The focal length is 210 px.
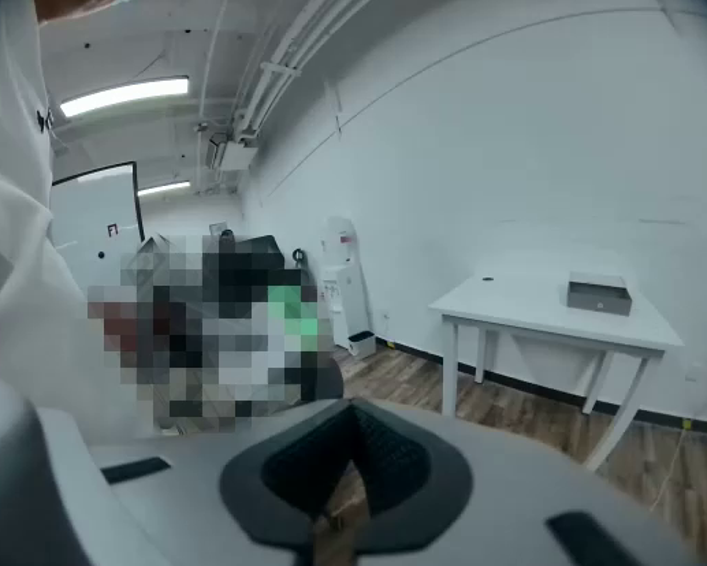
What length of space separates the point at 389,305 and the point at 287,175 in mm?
1802

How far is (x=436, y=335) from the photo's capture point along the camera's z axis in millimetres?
1316

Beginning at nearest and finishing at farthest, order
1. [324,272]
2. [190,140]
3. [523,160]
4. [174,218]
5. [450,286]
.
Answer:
[523,160], [450,286], [324,272], [190,140], [174,218]

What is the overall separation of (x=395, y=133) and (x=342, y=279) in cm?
107.0

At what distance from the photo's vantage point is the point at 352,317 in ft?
5.438

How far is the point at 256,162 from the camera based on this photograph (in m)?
2.699

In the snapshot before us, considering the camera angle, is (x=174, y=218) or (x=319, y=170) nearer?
(x=319, y=170)

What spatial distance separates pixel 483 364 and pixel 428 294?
0.541 m

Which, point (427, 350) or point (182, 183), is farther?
point (182, 183)

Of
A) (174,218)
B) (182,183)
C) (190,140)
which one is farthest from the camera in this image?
(174,218)

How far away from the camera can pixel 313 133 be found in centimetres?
165.8

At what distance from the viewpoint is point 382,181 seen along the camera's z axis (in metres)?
1.317

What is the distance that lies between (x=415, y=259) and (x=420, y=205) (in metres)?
0.331

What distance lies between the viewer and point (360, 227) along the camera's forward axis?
1581 millimetres

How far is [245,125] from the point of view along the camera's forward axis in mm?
1664

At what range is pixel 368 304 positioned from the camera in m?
1.747

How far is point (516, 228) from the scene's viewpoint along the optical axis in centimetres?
82.7

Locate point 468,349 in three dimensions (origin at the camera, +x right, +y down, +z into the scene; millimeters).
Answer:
(706, 398, 1138)

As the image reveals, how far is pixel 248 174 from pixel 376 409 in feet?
12.878

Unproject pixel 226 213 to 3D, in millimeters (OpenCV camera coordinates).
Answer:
(-2409, -1348, 3525)

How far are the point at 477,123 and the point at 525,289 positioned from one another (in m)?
0.811

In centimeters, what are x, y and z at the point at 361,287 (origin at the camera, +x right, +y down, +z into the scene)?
(6.8, 3.9, 171.4)
